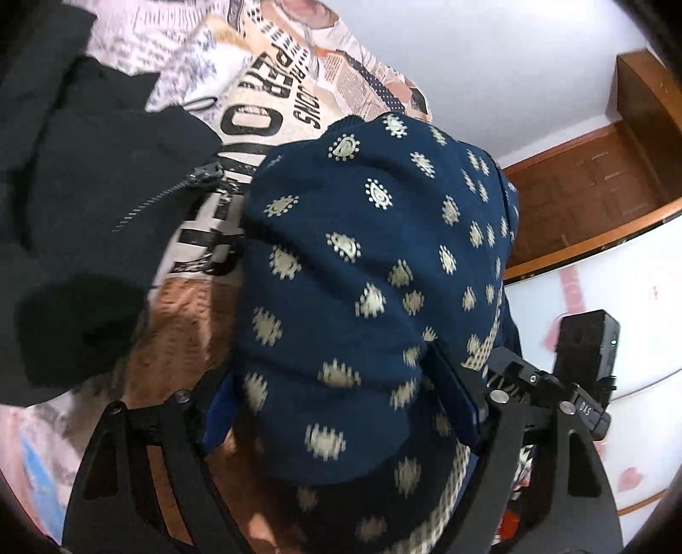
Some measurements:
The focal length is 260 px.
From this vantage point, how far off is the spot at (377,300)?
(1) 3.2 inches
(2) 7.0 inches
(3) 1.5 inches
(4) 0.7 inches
1
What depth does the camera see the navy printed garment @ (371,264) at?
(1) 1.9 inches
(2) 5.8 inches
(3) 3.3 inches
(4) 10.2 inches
3
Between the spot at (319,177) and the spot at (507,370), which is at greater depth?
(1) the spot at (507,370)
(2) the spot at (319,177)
1
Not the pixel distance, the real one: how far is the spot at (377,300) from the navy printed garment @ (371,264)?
0.5 inches.
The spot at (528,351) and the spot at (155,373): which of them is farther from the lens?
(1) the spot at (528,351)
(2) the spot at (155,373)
1
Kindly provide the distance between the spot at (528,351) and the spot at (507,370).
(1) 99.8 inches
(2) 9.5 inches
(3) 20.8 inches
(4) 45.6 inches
4
